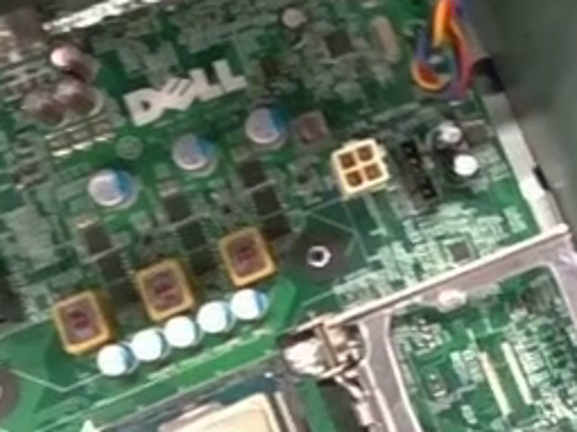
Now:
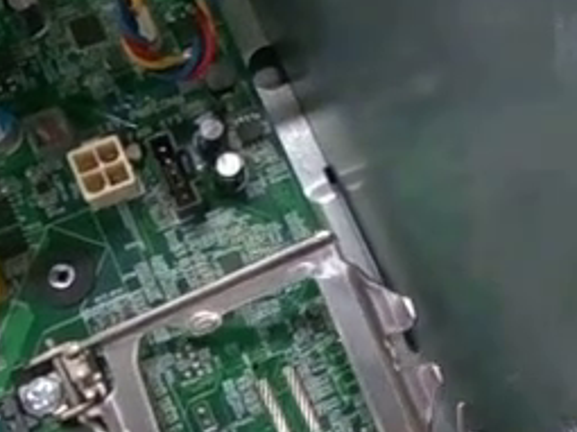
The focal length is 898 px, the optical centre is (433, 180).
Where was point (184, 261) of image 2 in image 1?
[419, 247]
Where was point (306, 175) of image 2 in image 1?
[520, 174]
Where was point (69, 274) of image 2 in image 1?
[324, 255]
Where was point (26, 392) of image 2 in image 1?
[289, 354]
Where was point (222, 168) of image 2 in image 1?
[460, 168]
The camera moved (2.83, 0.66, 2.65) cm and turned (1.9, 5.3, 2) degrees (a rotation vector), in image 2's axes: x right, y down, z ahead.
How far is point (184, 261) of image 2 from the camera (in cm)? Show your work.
Match in image 1: (419, 247)
Lens distortion: small
Without the rotation = (419, 247) rotated by (-1.9, -5.3, -2) degrees = (338, 279)
Disparity in x = 338 - 184 = 154 px
Pixels from centre = 338 - 433 = -95 px
Depth = (focal length * move right - pixels from centre * move ahead) / disparity = (898 * 2.83 - (-95) * 2.65) / 154 = (2541.34 - (-251.75)) / 154 = 2793.09 / 154 = 18.1 cm
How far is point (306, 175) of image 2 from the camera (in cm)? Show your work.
Match in image 1: (520, 174)
Lens distortion: small
Without the rotation = (520, 174) rotated by (-1.9, -5.3, -2) degrees = (437, 202)
Disparity in x = 437 - 306 = 131 px
Pixels from centre = 437 - 433 = 4 px
Depth = (focal length * move right - pixels from centre * move ahead) / disparity = (898 * 2.83 - 4 * 2.65) / 131 = (2541.34 - 10.6) / 131 = 2530.74 / 131 = 19.3 cm
